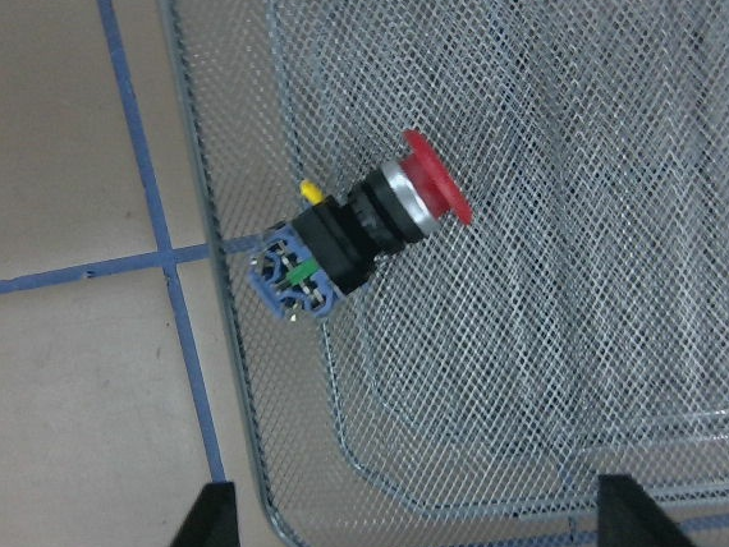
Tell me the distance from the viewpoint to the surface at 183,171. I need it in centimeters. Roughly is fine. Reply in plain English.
The depth of the surface at 183,171 is 39 cm.
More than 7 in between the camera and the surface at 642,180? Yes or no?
yes
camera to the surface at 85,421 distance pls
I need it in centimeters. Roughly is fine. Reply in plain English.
From the viewpoint of this photo, the surface at 85,421 is 43 cm away.
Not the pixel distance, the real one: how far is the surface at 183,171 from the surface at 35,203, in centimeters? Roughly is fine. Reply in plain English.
The distance of the surface at 183,171 from the surface at 35,203 is about 11 cm.
